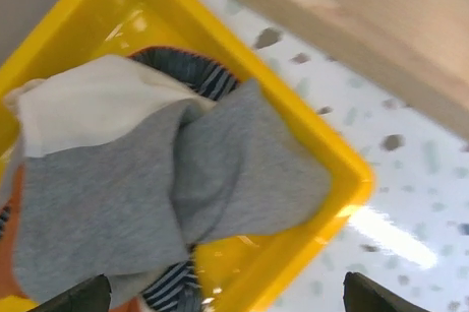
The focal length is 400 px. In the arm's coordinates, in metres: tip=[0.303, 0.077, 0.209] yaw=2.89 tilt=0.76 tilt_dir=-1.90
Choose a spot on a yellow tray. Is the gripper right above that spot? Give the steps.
Yellow tray: pixel (119, 10)
Going straight down, the gripper lands at: (221, 235)
Error right in the image ≈ -0.077 m
Error up in the image ≈ 0.165 m
Image right, in the arm's axes = (cos(yaw), sin(yaw)) = (cos(2.89), sin(2.89)) = (-0.969, 0.249)
Image up, in the arm's axes = (-sin(yaw), cos(yaw)) = (-0.249, -0.969)
Move = error right × image right + error up × image up = -0.077 × (-0.969, 0.249) + 0.165 × (-0.249, -0.969) = (0.034, -0.179) m
New position = tip + move = (0.303, 0.077) + (0.034, -0.179) = (0.337, -0.102) m
Distance to move = √(0.034² + (-0.179)²) = 0.182 m
Lined up (within 0.02 m)? 0.182 ≥ 0.02, so no
